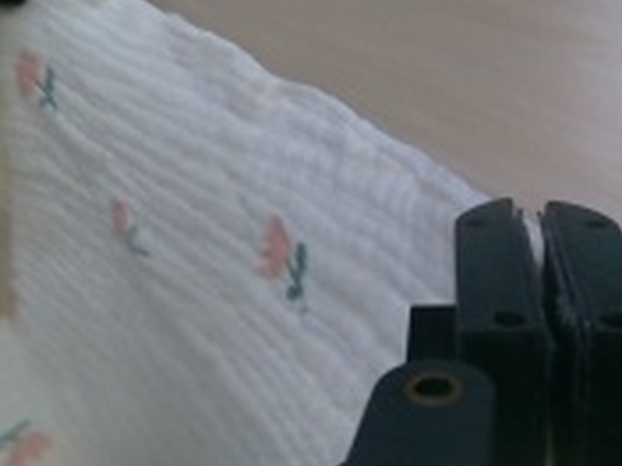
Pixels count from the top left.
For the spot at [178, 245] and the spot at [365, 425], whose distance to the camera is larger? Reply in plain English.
the spot at [178, 245]
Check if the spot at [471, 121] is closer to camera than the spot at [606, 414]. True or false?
False.
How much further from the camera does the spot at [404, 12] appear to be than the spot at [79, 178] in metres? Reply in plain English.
The spot at [404, 12] sits 0.203 m further back.
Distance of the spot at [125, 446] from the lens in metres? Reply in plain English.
0.264 m or so.
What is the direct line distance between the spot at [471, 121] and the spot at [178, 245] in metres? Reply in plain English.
Approximately 0.195 m.
